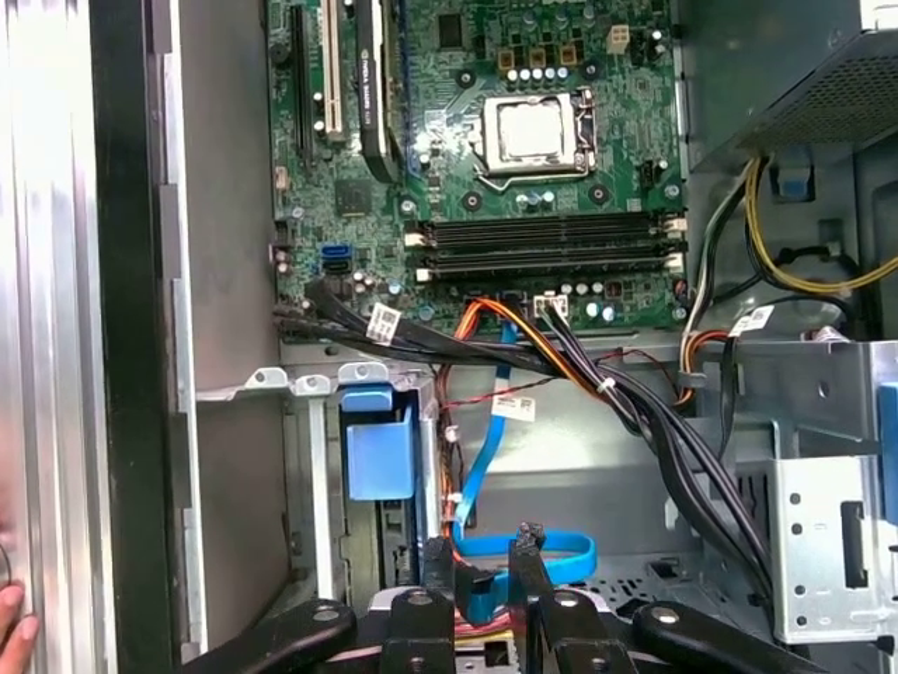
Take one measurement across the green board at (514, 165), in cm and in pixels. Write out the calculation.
Actual size ~ 24.2 cm
Edges: (274, 165), (679, 165)
Size in the image = 679 - 274 = 405 px
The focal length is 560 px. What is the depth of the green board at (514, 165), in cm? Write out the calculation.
Distance = focal length * actual size / size in the image = 560 * 24.2 / 405 = 33.5 cm
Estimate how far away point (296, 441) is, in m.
0.347
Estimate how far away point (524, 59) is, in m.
0.330
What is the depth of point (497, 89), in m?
0.331
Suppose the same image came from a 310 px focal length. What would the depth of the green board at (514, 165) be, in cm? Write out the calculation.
Distance = focal length * actual size / size in the image = 310 * 24.2 / 405 = 18.5 cm
